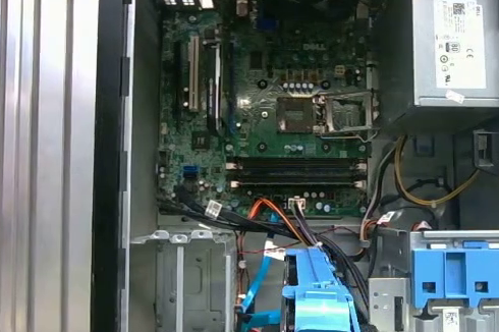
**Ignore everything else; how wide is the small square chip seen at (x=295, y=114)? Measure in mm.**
44 mm.

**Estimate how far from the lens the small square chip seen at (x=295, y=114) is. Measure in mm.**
476 mm.

